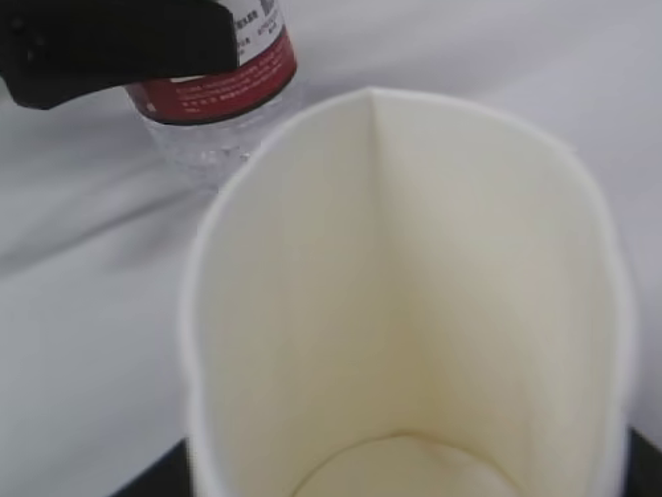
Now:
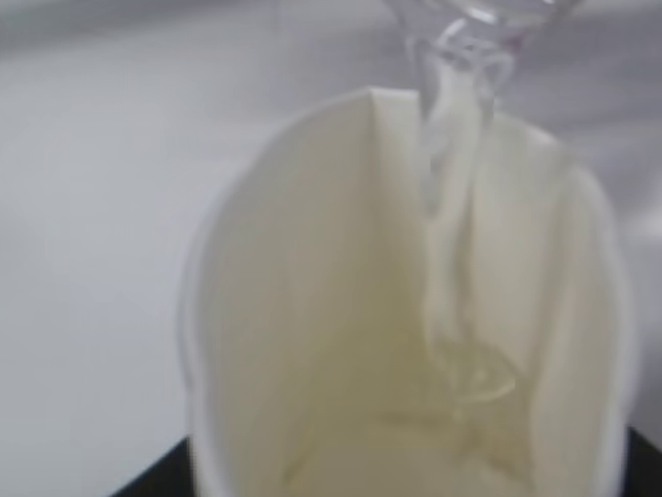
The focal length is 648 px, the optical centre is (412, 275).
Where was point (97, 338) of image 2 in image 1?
out of view
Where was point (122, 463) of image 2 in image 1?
out of view
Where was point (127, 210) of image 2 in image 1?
out of view
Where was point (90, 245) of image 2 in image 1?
out of view
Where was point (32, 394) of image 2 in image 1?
out of view
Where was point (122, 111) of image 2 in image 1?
out of view
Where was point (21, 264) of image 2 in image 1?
out of view
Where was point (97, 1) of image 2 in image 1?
out of view
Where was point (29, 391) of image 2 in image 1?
out of view
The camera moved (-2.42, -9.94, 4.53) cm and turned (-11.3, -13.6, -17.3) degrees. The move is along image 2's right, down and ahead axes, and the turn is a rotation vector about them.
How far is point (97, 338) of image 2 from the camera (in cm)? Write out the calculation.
In image 1: out of view, so can't triangulate
Depth by eye: about 24.4 cm
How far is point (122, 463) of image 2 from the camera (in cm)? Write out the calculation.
In image 1: out of view, so can't triangulate
Depth by eye: about 21.2 cm
